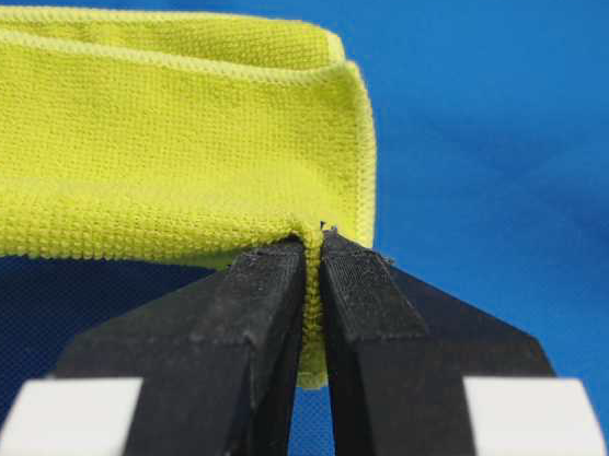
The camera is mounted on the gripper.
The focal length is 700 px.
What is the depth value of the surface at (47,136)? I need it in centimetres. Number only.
17.6
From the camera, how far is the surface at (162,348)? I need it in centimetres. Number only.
8.7
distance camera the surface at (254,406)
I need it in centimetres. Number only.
8.4
